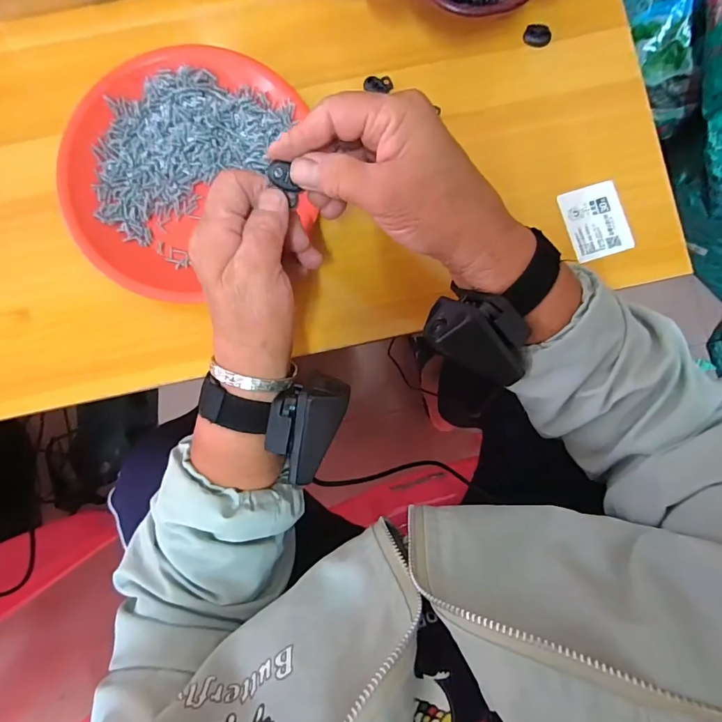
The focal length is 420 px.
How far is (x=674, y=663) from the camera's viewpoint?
0.160 metres

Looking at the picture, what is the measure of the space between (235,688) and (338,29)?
47.5cm

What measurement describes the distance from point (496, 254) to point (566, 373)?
88 mm

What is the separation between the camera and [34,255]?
1.128ft

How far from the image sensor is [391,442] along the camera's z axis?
83.7 centimetres

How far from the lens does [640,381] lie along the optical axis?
0.252 meters

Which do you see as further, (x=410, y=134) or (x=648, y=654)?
(x=410, y=134)

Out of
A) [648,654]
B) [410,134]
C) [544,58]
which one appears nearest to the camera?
[648,654]

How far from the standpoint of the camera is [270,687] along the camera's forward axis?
0.206 metres

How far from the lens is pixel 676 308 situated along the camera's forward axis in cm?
87.0

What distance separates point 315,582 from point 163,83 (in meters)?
0.375

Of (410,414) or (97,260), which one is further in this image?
(410,414)

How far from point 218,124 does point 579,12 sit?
0.315 meters

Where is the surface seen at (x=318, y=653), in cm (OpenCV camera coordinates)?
(-2.1, 14.6, 21.2)

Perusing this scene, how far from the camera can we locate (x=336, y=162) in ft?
0.766

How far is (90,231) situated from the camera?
12.67 inches

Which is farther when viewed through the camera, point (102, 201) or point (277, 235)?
point (102, 201)

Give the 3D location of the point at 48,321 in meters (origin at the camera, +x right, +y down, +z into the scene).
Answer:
(-0.253, -0.032, 0.344)

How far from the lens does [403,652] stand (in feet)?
0.611

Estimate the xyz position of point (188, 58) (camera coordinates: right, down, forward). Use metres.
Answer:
(-0.133, -0.233, 0.328)

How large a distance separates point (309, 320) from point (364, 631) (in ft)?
0.705

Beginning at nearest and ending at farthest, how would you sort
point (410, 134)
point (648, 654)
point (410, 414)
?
point (648, 654) < point (410, 134) < point (410, 414)

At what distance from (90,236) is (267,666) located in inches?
12.29
